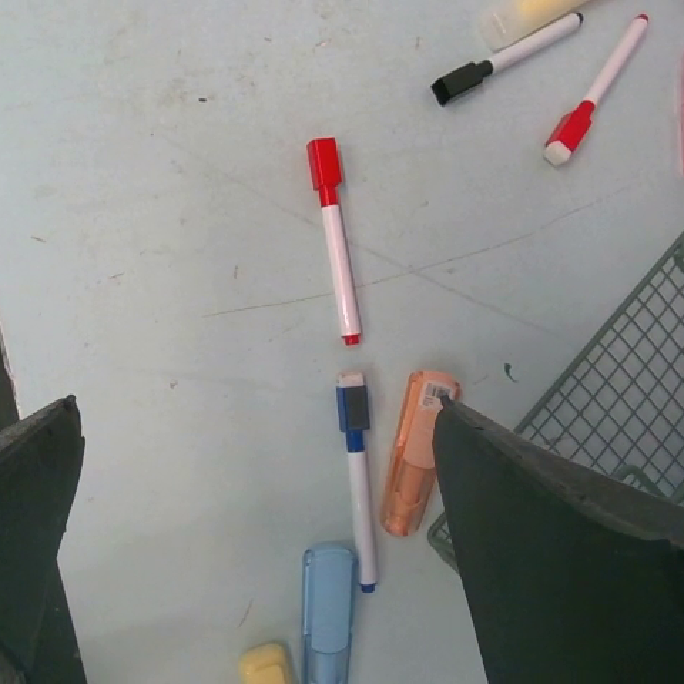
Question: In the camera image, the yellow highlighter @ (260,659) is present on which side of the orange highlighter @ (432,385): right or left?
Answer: Left.

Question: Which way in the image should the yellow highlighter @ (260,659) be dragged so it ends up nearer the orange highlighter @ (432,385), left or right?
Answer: Right.

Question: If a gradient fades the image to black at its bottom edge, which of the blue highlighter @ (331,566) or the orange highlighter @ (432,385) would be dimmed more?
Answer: The blue highlighter.

